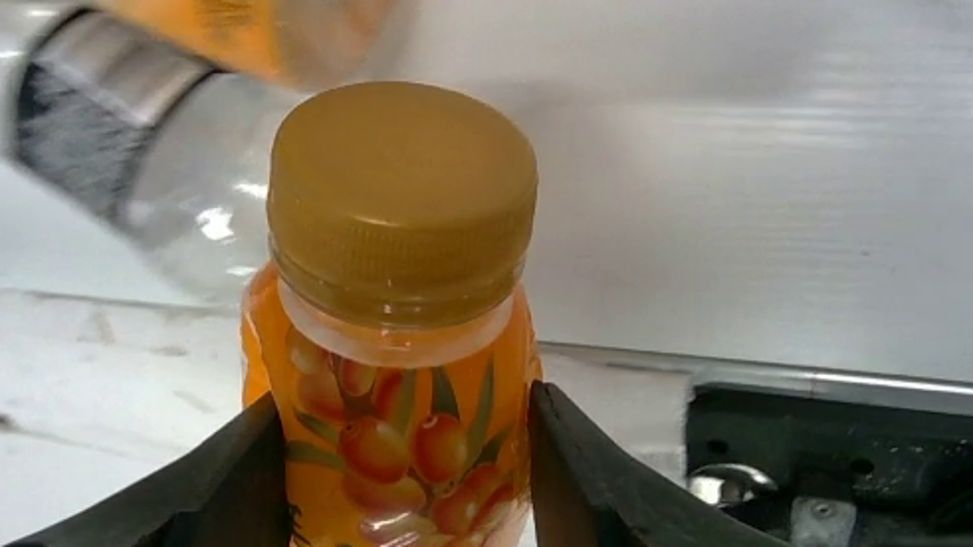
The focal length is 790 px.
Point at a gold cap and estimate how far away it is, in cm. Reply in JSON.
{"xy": [397, 197], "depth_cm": 10.5}
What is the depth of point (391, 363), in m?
0.116
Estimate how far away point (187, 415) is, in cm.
36.0
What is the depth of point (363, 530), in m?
0.129
